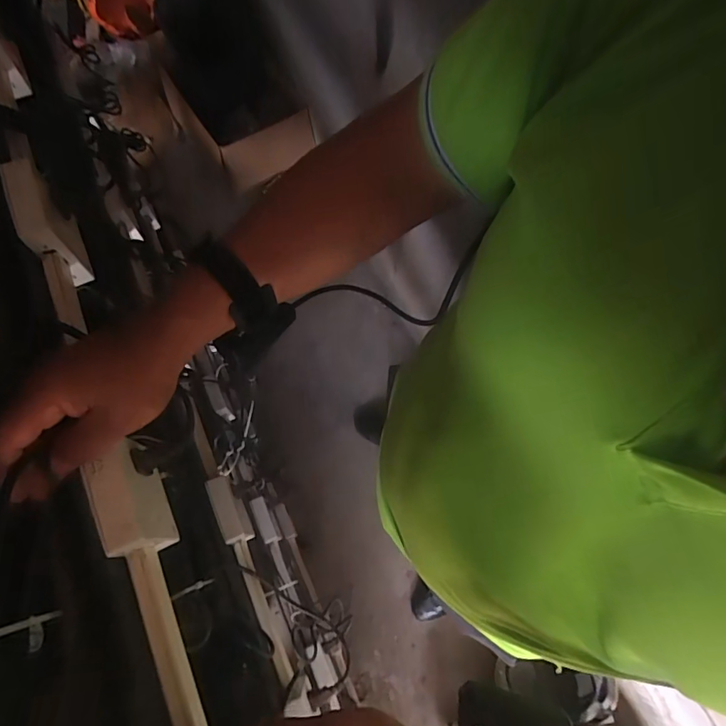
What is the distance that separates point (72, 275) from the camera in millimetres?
440

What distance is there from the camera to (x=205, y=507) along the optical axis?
1.911 ft

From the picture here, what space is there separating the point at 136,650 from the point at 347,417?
3.835ft

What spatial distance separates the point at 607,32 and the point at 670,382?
0.467 feet

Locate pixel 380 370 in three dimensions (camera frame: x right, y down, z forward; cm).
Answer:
(5.3, 2.5, 149.4)

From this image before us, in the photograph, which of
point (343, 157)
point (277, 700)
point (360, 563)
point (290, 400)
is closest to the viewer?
point (343, 157)

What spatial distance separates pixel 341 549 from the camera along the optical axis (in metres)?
1.25

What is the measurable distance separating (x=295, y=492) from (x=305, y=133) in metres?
1.07

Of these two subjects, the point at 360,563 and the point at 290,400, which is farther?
the point at 290,400

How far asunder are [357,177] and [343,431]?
3.708ft

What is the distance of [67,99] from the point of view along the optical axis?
77.2cm

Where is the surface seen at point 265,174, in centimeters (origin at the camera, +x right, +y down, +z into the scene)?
(-31.0, -59.4, 149.1)

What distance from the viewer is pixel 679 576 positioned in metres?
0.19

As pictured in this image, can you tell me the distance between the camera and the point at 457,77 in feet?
0.91

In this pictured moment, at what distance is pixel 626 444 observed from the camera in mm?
189

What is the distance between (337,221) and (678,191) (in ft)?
0.77

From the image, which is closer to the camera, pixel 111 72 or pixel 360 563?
pixel 360 563

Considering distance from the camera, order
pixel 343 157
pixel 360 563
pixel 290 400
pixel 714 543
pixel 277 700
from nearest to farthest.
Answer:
pixel 714 543 < pixel 343 157 < pixel 277 700 < pixel 360 563 < pixel 290 400

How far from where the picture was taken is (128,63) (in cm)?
142.0

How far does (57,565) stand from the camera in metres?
0.30

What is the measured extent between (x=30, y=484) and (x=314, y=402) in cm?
113.9

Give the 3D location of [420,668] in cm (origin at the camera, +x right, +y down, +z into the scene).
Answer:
(14.1, 76.6, 116.6)

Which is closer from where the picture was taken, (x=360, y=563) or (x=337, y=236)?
(x=337, y=236)
